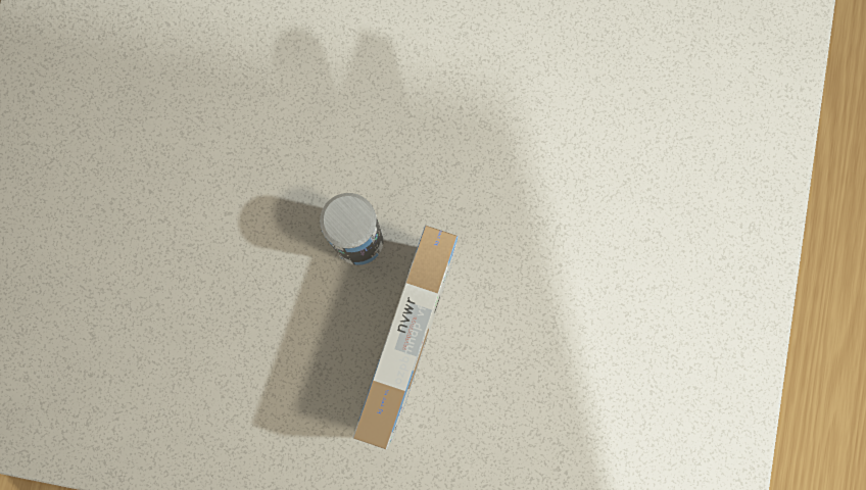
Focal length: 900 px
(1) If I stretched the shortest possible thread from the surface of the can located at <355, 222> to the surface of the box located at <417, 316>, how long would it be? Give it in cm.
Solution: 4.5
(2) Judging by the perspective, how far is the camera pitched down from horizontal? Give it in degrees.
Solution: 82
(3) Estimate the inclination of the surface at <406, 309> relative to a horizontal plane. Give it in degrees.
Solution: 0
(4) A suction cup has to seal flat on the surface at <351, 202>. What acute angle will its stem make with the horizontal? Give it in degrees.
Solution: 89
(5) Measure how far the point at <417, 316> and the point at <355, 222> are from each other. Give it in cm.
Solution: 10.8
